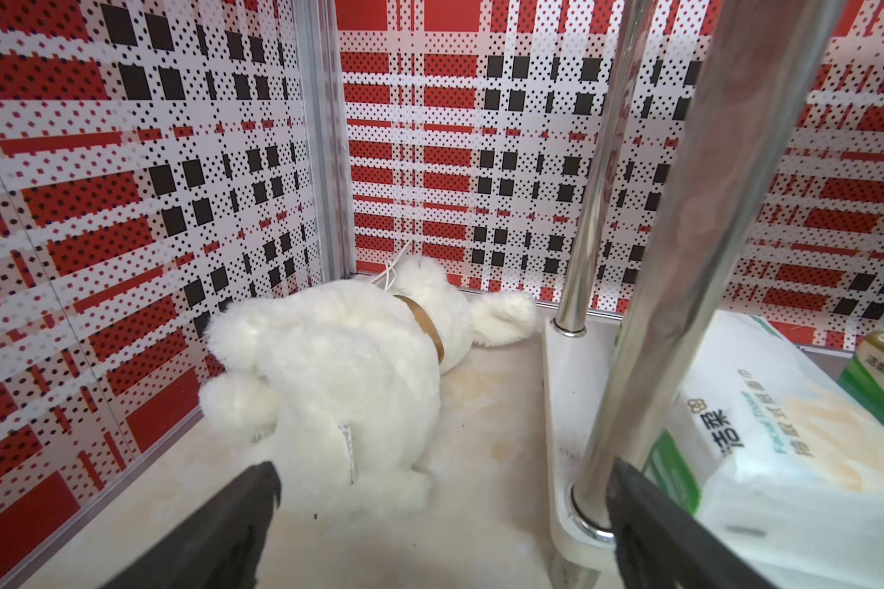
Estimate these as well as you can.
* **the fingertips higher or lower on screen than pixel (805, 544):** higher
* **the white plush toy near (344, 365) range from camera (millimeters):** 193
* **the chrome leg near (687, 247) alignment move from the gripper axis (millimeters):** right 80 and up 48
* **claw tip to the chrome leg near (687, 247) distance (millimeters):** 102
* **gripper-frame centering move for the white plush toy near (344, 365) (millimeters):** left 51 and down 37
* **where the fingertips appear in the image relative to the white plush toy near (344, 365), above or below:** below
